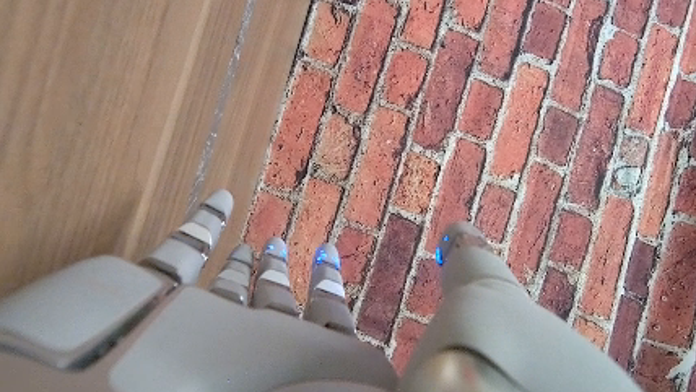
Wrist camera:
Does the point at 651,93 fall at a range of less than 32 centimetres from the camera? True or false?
false
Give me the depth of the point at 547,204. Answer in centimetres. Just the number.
62.0
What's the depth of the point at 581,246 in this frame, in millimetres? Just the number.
624
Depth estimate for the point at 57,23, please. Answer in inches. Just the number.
4.7
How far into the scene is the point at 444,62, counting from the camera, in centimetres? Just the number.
61.8
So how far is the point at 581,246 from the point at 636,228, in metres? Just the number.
0.109
